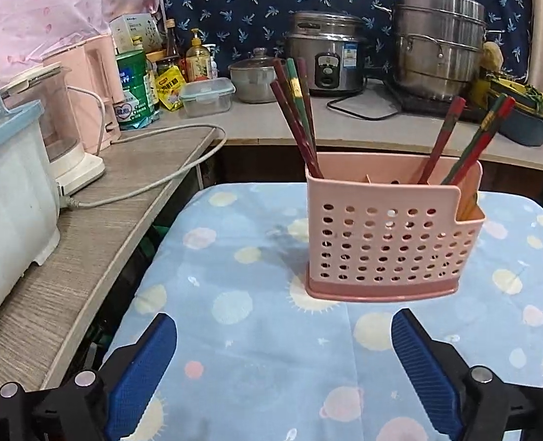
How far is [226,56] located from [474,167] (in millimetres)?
1086

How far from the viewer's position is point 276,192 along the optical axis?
506 millimetres

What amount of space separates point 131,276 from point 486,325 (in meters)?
0.447

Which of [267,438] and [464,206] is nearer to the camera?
[267,438]

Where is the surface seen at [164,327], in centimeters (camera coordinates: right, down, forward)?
(-3.9, 3.8, 10.0)

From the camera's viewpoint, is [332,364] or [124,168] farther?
[124,168]

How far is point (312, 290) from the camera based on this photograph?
330 mm

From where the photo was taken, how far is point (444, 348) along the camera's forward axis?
0.078 metres

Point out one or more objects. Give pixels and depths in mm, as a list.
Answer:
- blender (67, 130): 476 mm
- blue planet-print table cloth (281, 403): 233 mm
- rice cooker (326, 53): 747 mm
- pink perforated utensil holder (390, 237): 267 mm

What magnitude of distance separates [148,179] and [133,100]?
0.367 meters

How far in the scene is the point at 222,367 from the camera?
26.5 cm

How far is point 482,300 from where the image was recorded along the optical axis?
0.290 meters

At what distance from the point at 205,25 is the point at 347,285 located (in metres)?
1.126

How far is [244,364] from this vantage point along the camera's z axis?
0.876 ft

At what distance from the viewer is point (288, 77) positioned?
259 millimetres

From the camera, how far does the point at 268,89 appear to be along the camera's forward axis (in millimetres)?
793

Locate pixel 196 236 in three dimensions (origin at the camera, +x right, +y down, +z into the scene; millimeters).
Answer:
(-106, 22, 424)

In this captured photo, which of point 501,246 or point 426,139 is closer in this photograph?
point 501,246
